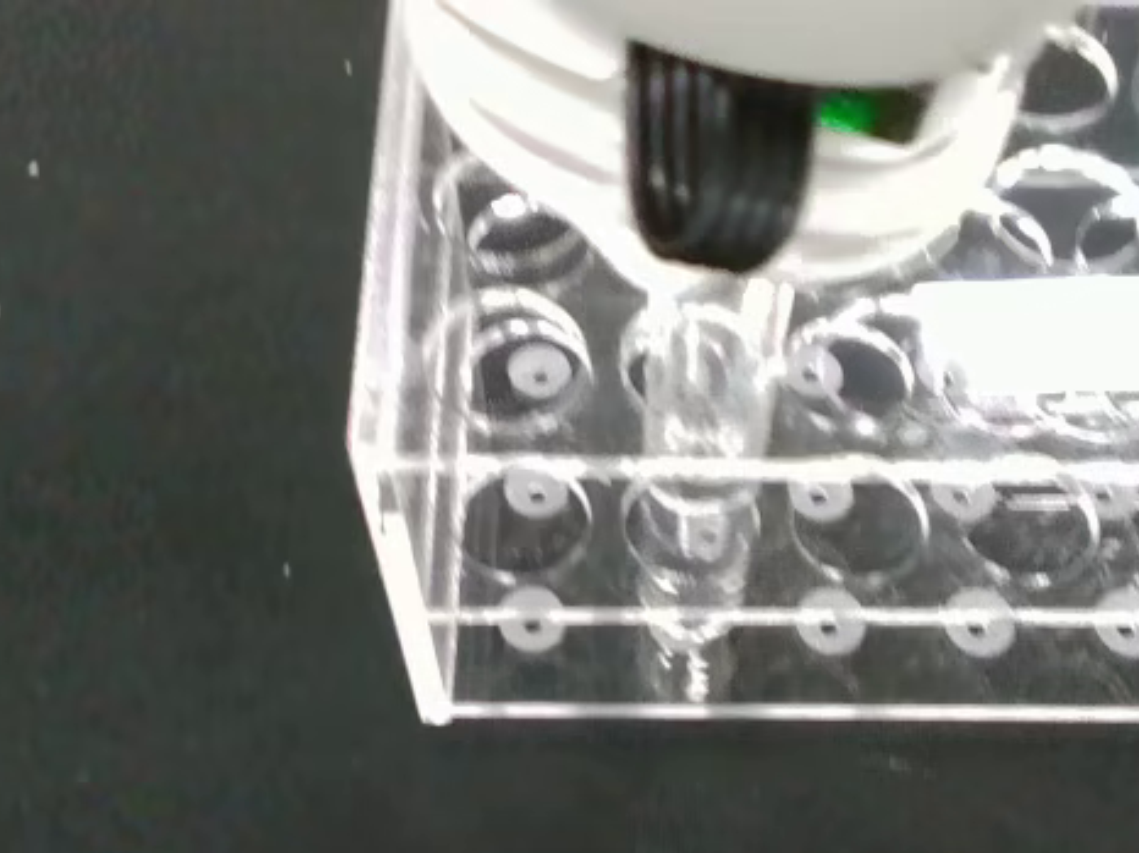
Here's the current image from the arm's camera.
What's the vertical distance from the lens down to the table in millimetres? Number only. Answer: 216
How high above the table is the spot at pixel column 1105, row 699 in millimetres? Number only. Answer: 0
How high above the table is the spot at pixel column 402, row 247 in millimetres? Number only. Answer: 71
